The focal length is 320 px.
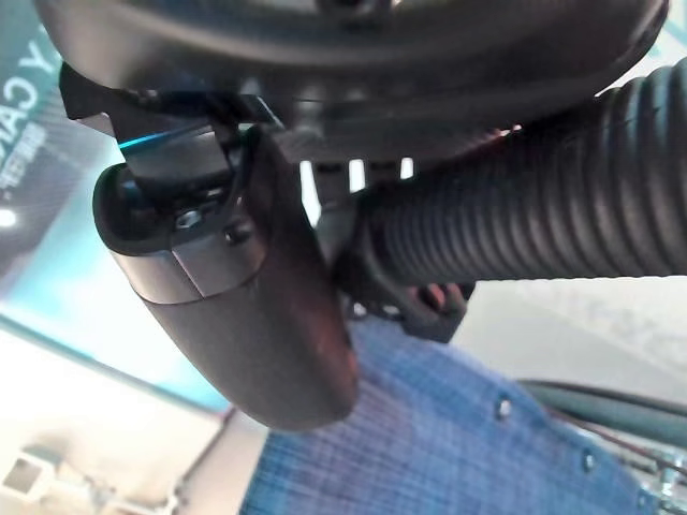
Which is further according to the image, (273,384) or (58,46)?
(273,384)

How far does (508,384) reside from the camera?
18.2cm

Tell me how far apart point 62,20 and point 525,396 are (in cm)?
23.0

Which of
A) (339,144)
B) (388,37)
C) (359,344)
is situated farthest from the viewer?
(359,344)

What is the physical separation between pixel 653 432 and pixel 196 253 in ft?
1.07

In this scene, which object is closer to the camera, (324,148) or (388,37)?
(388,37)

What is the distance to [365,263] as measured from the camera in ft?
0.23

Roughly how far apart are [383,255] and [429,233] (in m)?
0.01

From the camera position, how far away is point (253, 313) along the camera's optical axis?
0.197 ft

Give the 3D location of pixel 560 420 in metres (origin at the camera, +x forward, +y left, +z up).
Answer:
(0.210, -0.141, -0.097)

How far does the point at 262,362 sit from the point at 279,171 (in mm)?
38

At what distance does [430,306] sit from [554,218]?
3.8 centimetres

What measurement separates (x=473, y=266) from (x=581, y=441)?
0.21 metres

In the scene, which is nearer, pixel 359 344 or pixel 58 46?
pixel 58 46

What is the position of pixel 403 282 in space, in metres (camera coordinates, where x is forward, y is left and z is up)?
(0.073, -0.014, -0.003)

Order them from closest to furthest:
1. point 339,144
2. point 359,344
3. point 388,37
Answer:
point 388,37 < point 339,144 < point 359,344

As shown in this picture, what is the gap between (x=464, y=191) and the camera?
0.06 meters

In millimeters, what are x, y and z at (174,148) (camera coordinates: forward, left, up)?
(54, 27, 20)

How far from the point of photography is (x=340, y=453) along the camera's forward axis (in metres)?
0.13

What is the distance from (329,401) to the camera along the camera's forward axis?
8.0 centimetres

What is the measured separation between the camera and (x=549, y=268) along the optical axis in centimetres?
5.8

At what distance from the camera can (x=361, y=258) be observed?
7.1 centimetres

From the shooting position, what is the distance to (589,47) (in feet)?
0.15
